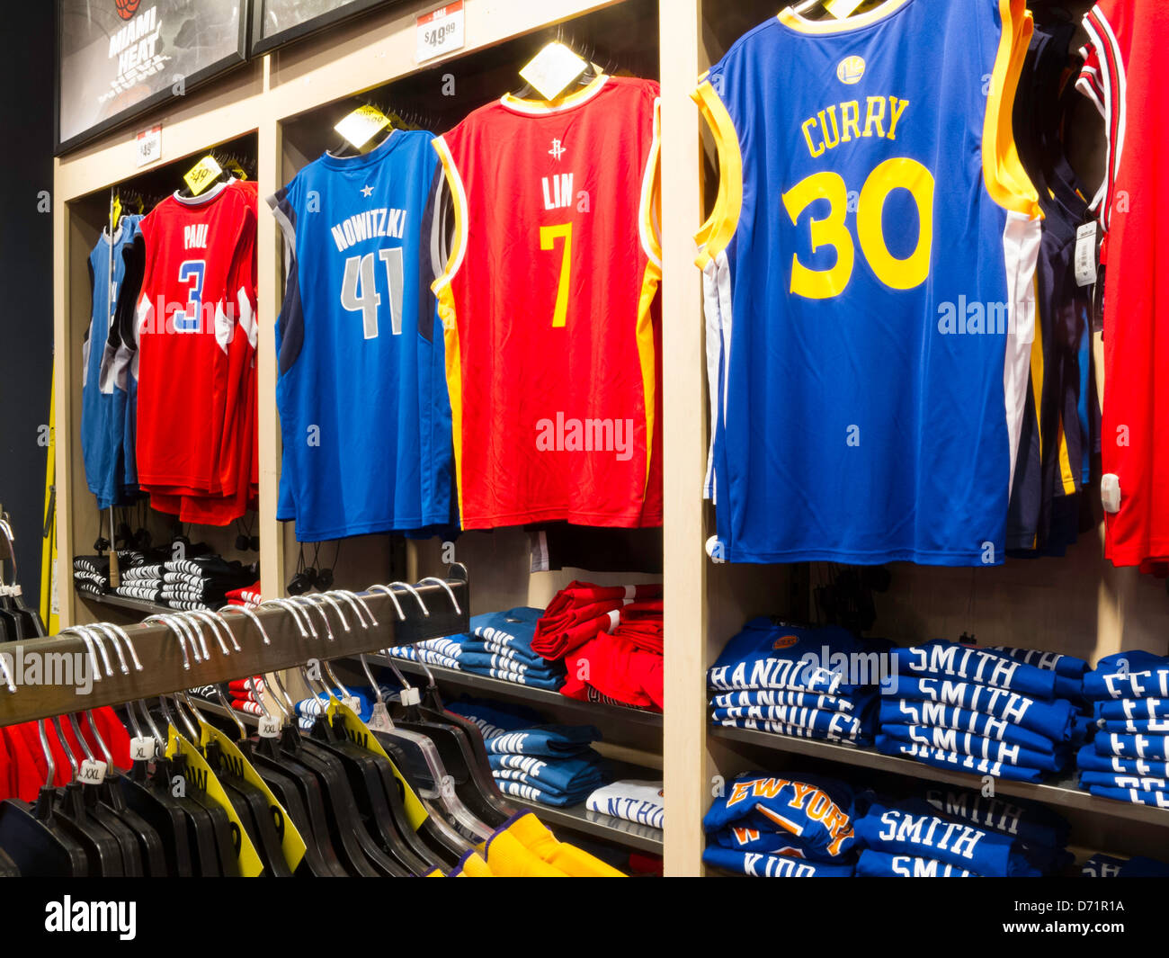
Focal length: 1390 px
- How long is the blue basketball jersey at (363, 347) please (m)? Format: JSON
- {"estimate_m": 0.73}
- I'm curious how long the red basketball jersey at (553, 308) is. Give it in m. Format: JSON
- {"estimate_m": 0.73}
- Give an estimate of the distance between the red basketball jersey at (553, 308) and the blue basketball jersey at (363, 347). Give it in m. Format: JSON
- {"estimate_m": 0.46}
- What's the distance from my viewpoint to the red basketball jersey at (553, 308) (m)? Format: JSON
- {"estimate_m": 2.45}
